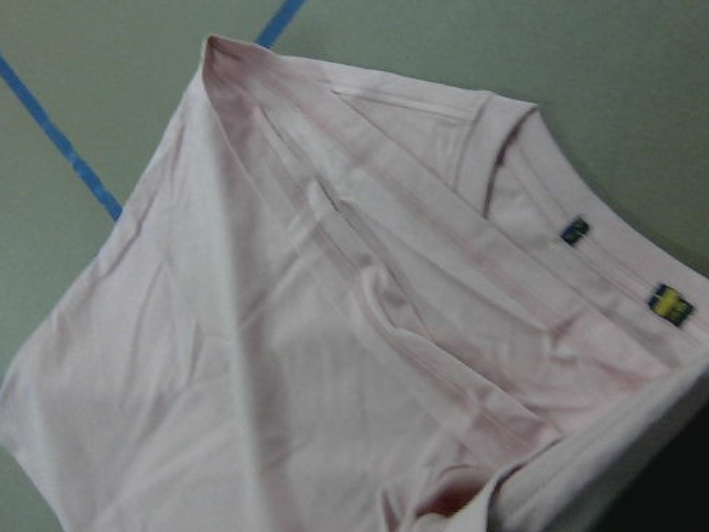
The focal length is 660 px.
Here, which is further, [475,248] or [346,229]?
[346,229]

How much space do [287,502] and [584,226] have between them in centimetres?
20.7

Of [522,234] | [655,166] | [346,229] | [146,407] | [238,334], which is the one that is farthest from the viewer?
[146,407]

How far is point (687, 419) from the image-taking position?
23.8cm

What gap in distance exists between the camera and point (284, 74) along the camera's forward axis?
0.35 m

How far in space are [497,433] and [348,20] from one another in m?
0.22

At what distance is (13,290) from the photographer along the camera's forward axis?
44.7 centimetres

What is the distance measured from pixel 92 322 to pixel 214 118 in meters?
0.15

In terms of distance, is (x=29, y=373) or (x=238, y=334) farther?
(x=29, y=373)

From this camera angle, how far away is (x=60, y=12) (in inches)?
16.56

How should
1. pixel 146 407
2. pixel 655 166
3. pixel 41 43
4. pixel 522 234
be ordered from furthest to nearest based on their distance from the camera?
pixel 41 43 > pixel 146 407 > pixel 522 234 > pixel 655 166

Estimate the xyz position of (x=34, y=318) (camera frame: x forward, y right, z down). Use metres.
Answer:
(0.440, -0.209, 0.034)

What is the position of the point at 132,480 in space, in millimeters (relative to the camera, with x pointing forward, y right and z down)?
(405, -133, 128)

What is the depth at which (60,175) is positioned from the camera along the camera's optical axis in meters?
0.43

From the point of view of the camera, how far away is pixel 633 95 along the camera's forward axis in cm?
28.0

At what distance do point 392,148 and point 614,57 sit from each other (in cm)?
11.0

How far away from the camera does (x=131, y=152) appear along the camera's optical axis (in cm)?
40.0

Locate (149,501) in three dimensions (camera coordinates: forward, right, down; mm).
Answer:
(399, -121, 139)

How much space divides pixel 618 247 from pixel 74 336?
0.33 m

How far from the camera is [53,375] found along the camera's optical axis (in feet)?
1.42

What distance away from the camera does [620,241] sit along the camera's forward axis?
0.927ft

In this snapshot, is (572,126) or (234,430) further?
(234,430)

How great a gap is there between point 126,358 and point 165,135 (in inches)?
5.33
